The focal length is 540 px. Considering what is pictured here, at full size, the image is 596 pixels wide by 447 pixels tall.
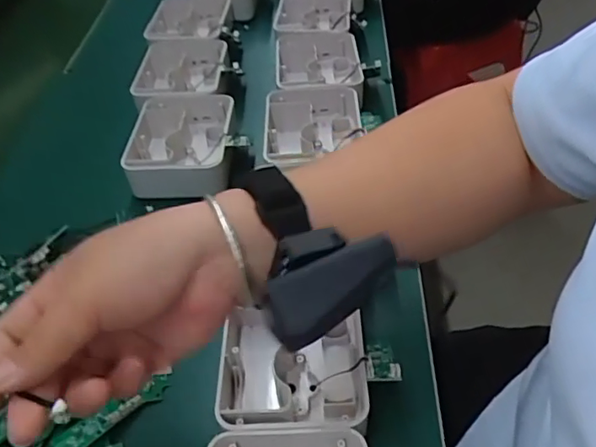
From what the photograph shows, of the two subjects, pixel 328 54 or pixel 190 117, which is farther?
pixel 328 54

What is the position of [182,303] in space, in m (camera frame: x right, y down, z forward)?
(-0.058, 0.040, 0.273)

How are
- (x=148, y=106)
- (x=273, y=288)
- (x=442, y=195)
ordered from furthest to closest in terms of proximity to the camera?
(x=148, y=106), (x=442, y=195), (x=273, y=288)

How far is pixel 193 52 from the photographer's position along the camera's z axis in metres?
0.687

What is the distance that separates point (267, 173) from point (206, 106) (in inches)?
13.04

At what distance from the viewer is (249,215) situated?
282 mm

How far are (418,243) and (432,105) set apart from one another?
9.0 cm

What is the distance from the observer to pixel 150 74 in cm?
66.1

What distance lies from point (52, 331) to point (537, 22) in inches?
49.44

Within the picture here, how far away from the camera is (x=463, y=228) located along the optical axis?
0.338 m

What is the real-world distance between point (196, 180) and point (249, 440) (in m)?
0.261

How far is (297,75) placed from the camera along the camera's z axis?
67.8 centimetres

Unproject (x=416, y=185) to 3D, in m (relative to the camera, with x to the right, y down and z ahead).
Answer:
(0.071, -0.023, 0.320)

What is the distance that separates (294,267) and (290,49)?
0.486 meters

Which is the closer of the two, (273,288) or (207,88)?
(273,288)

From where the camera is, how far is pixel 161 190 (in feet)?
1.747

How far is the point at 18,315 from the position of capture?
0.279m

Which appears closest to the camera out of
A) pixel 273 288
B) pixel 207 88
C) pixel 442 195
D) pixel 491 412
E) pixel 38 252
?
pixel 273 288

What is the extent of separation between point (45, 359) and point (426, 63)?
112.0 centimetres

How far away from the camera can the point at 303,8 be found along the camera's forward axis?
761mm

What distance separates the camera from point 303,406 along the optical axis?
1.250 feet

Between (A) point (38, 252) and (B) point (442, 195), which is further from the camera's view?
(A) point (38, 252)

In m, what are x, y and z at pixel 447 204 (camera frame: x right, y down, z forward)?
(0.091, -0.012, 0.329)
